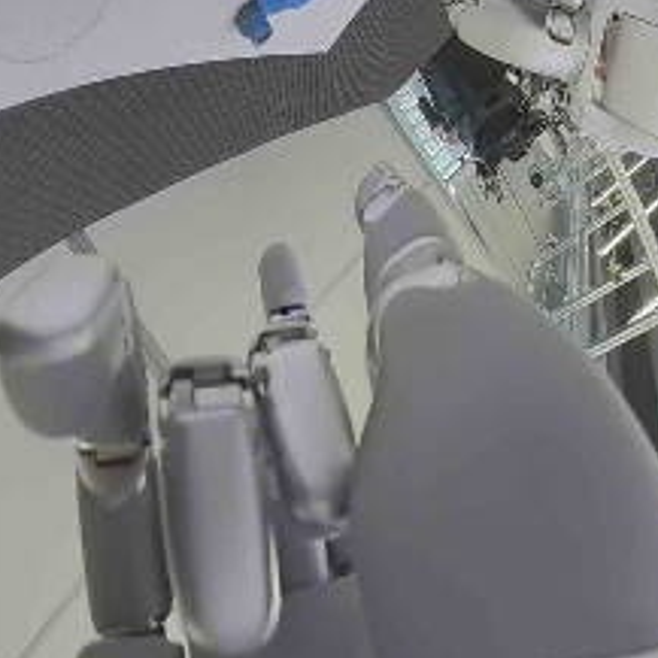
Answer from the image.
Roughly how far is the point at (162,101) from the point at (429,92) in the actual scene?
205.1 centimeters
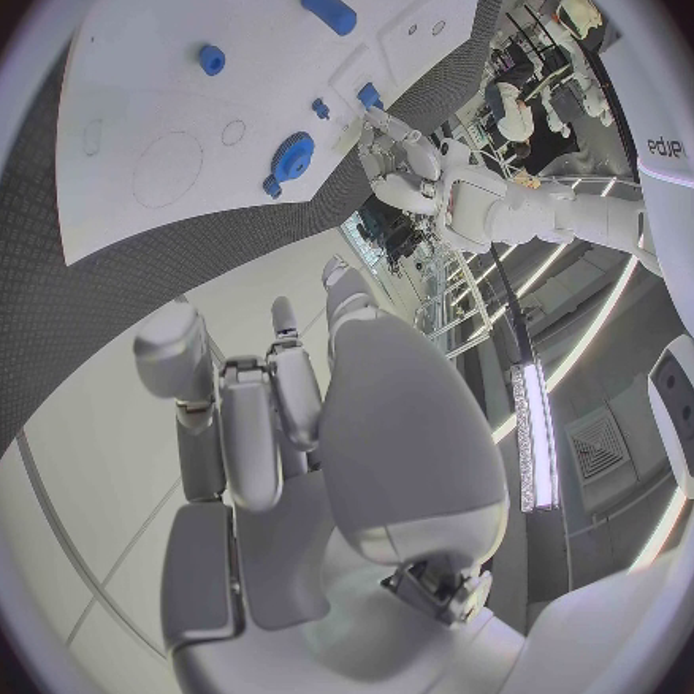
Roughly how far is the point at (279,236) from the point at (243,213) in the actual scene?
19.2 centimeters
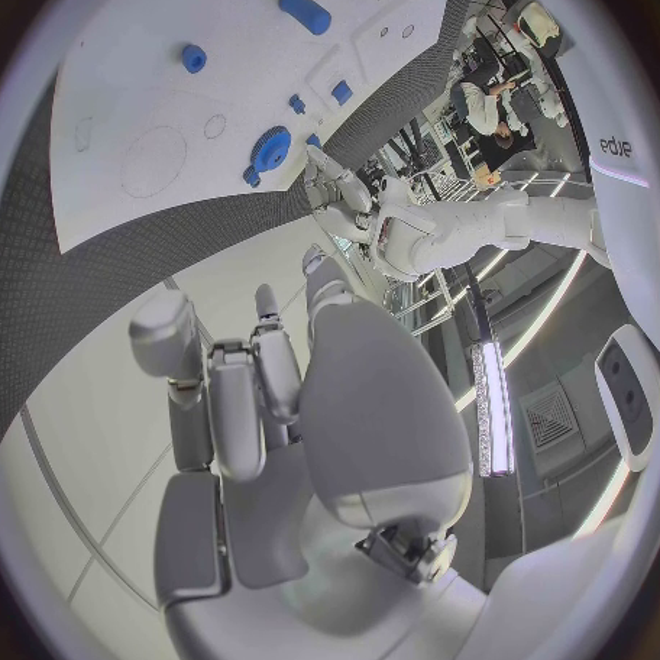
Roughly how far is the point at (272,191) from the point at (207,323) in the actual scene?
79.1 centimeters
